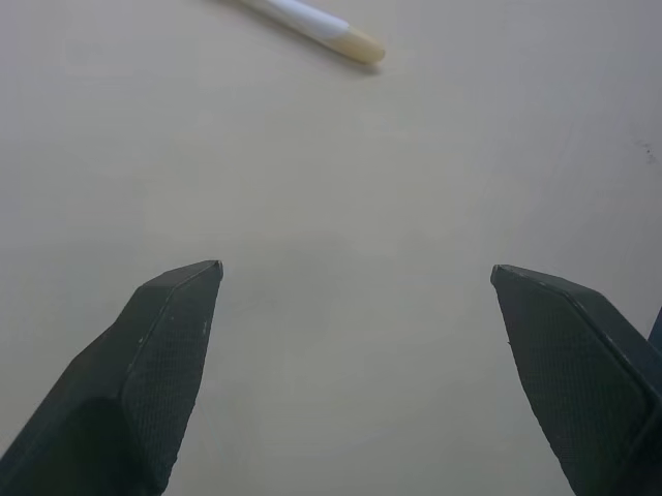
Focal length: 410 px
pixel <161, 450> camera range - 7 cm
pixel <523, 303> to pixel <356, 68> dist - 15 cm
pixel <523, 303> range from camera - 8 cm
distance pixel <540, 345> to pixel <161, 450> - 7 cm
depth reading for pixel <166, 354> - 7 cm
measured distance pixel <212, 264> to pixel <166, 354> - 3 cm
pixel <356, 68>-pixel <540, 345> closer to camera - pixel <540, 345>
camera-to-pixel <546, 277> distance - 8 cm
